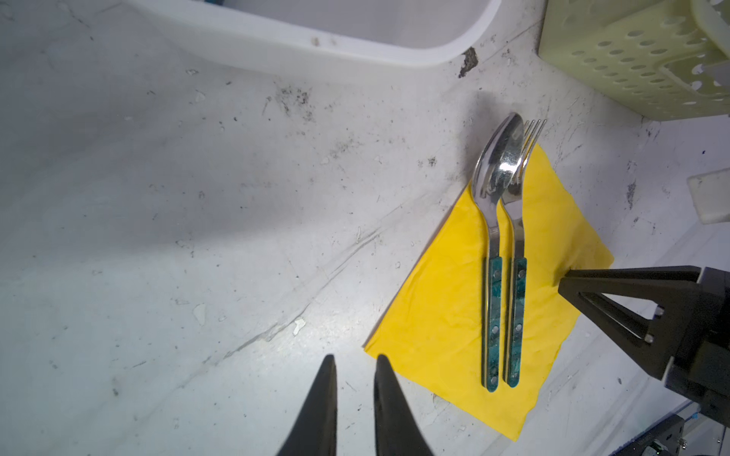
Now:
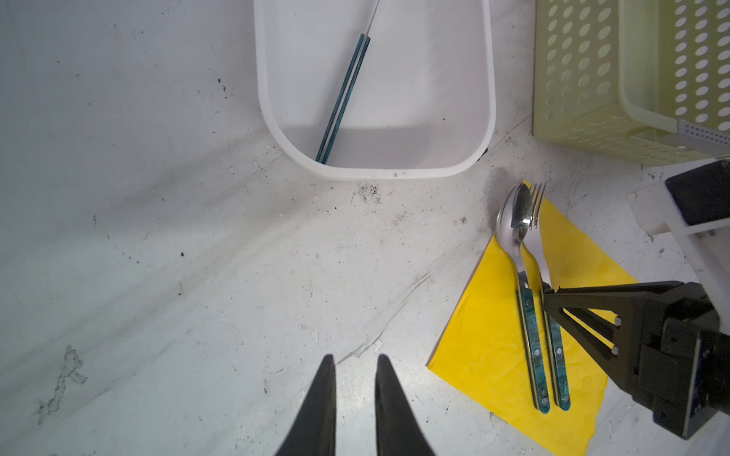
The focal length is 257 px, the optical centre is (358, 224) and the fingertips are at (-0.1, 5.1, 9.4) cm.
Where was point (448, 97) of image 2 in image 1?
out of view
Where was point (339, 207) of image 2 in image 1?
[242, 118]
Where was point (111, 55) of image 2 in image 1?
out of view
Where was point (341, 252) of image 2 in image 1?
[245, 191]
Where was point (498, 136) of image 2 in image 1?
[494, 44]
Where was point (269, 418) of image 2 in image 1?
[124, 427]
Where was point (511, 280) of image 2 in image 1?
[479, 244]
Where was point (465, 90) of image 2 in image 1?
out of view
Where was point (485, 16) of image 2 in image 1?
out of view
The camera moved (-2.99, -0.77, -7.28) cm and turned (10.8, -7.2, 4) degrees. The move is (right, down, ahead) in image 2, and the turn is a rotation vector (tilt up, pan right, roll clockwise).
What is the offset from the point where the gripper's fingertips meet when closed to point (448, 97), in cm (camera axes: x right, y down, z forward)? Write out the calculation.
Same point in image 1: out of view, so can't triangulate
Depth by eye ≈ 22.6 cm
Right of the camera ≈ 7.9 cm
Down from the camera ≈ -10.5 cm
Offset = (right, down, depth) − fingertips = (7.9, -10.5, 22.6) − (-0.1, 5.1, 9.4) = (8.0, -15.6, 13.2) cm
If I closed now, would that point be between the fingertips? no
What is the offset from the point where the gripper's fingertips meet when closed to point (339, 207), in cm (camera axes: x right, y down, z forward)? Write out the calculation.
Same point in image 1: (242, 118)
Lens distortion: small
Without the rotation = (242, 118) rotated by (-10.8, 7.2, -4) degrees = (279, 181)
Disparity in x = 279 − 339 = -60 px
Pixels from centre = 279 − 358 = -79 px
Depth = (focal length × move right − pixels from centre × move ahead) ÷ disparity = (257 × (-2.99) − (-79) × (-7.28)) ÷ (-60) = (-768.43 − 575.12) ÷ (-60) = -1343.55 ÷ (-60) = 22.4 cm
Right of the camera = (x − centre x) × depth ÷ focal length = (339 − 358) × 22.4 ÷ 257 = -1.7 cm
Down from the camera = (y − centre y) × depth ÷ focal length = (207 − 224) × 22.4 ÷ 257 = -1.5 cm
Offset = (right, down, depth) − fingertips = (-1.7, -1.5, 22.4) − (-0.1, 5.1, 9.4) = (-1.6, -6.6, 13.0) cm
If I closed now, would that point be between the fingertips? no
